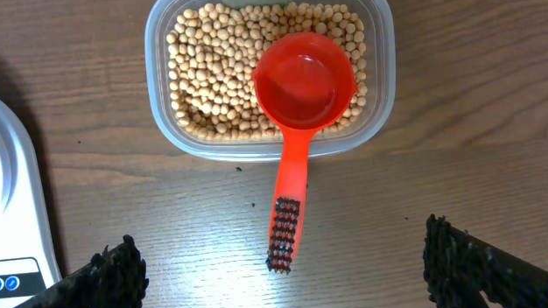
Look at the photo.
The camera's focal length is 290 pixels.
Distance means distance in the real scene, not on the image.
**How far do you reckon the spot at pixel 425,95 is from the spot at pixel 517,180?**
about 12.0 cm

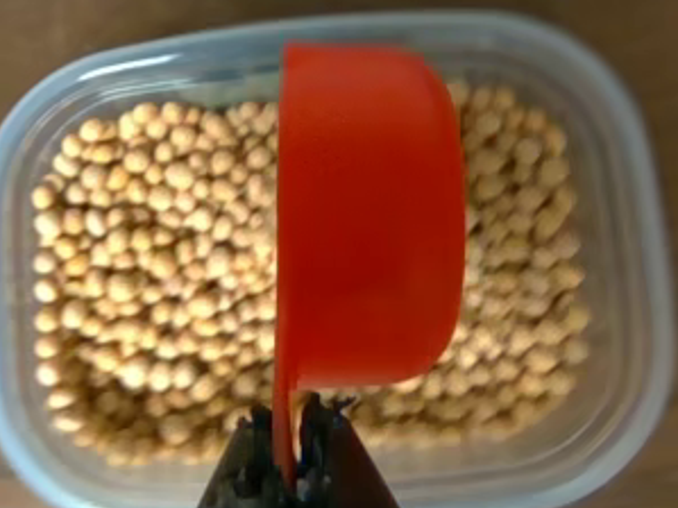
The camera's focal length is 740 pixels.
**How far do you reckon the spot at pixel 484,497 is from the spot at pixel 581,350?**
about 4.3 cm

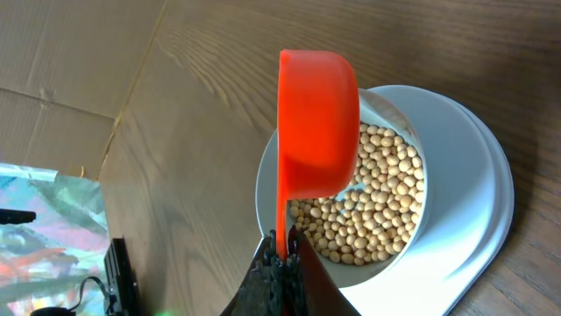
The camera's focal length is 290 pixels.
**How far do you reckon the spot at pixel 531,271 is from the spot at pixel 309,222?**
about 13.1 cm

